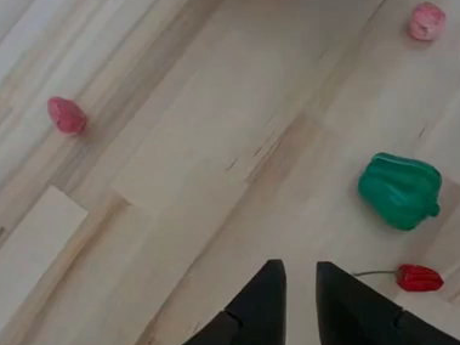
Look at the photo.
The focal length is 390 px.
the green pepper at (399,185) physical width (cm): 5.1
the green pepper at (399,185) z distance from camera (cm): 26.2
